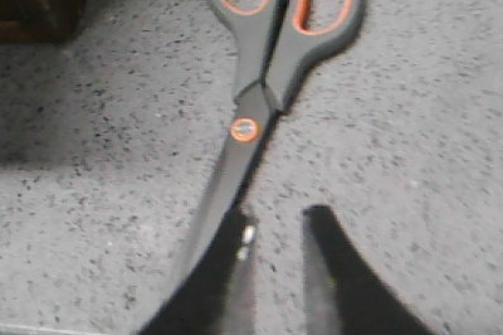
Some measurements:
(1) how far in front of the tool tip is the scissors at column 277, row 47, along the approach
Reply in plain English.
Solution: Looking down the gripper's axis, the fingertips are behind the scissors at column 277, row 47 by 163 millimetres.
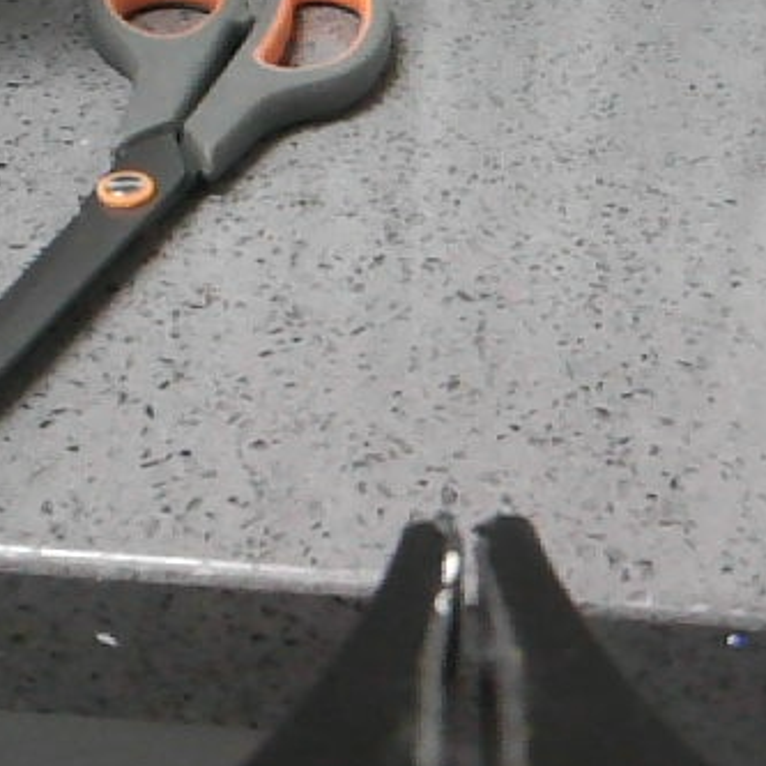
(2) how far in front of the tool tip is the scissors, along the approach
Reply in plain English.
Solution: Looking down the gripper's axis, the fingertips are behind the scissors by 159 millimetres.
